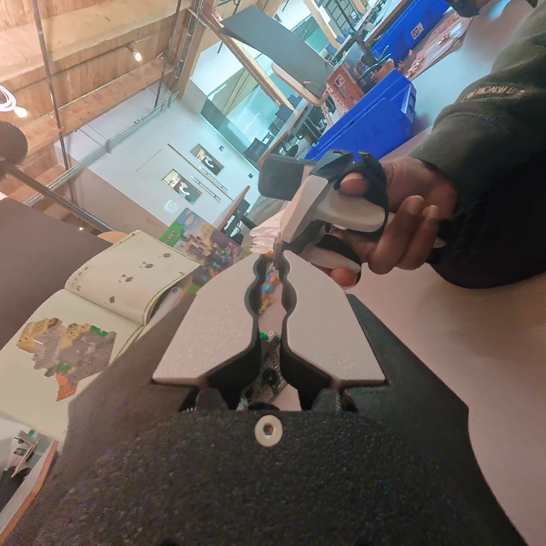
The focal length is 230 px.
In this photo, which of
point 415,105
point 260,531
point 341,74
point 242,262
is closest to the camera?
point 260,531

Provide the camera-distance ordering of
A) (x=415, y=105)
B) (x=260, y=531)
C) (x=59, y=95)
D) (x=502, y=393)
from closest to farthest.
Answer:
(x=260, y=531) < (x=502, y=393) < (x=415, y=105) < (x=59, y=95)

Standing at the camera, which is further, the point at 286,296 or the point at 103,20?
the point at 103,20

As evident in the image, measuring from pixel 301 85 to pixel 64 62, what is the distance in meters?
4.184

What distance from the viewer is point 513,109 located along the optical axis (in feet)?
0.577

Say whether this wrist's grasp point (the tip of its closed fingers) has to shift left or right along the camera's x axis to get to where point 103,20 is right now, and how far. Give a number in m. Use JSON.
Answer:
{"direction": "left", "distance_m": 2.172}

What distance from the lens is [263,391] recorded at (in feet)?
1.109

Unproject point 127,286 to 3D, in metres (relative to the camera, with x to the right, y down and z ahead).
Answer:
(-0.280, 0.027, 0.441)

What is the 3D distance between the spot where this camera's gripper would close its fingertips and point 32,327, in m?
0.502

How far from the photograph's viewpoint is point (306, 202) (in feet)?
0.449

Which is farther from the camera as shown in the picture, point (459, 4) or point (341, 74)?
point (341, 74)

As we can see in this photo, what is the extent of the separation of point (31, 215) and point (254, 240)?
559 millimetres

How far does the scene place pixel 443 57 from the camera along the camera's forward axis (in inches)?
24.64

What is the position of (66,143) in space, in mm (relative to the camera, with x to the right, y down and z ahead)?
(-3550, -2226, 3937)

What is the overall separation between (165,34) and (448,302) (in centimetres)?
650.6

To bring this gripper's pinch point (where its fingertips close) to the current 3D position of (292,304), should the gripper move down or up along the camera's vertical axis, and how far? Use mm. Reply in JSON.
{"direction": "down", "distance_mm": 22}

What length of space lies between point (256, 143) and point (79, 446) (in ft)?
14.346

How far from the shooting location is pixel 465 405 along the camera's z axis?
0.161m

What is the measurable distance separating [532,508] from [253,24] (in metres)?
1.343

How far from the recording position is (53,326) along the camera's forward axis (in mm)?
405

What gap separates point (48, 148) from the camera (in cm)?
385.6

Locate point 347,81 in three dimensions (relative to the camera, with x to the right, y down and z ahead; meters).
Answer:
(0.263, -0.674, 0.805)

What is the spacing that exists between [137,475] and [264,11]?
7.539 metres

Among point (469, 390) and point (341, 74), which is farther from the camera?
point (341, 74)

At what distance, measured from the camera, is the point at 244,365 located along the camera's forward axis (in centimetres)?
6.9

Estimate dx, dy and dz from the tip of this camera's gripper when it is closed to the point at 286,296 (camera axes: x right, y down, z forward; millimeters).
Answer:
(7, 19, -43)

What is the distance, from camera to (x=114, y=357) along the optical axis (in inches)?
15.94
